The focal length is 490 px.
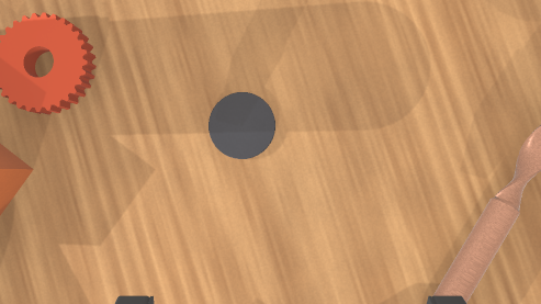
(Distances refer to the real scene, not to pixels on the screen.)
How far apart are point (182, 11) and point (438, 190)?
111mm

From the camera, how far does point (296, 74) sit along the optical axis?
0.176 metres

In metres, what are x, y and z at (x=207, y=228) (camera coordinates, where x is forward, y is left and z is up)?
(0.175, 0.022, -0.027)

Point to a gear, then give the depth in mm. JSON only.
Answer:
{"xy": [25, 55], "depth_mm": 175}

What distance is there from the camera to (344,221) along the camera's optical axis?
0.172m

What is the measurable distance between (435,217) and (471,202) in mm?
13

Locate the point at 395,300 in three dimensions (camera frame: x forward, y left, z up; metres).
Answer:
(0.170, -0.043, -0.051)

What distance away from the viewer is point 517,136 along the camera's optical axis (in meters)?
0.169

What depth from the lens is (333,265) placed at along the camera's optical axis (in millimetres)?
172

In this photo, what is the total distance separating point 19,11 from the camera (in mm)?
184

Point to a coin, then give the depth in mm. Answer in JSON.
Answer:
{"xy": [241, 125], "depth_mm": 174}

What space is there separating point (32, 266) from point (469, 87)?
16.9 cm

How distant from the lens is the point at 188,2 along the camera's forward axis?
0.180m

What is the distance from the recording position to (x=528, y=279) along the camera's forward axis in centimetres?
16.7

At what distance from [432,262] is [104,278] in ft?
0.379

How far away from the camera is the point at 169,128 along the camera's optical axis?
178 mm
